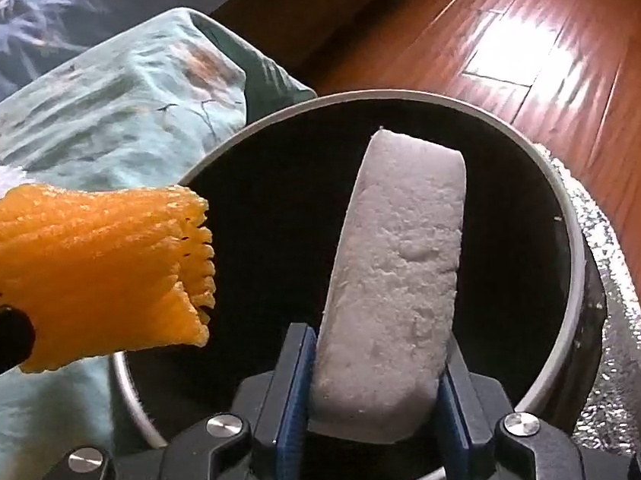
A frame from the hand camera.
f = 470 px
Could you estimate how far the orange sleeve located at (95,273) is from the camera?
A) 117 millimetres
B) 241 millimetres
A
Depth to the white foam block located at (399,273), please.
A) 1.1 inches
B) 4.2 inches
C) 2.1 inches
B
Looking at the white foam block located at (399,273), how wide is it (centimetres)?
2.9 centimetres
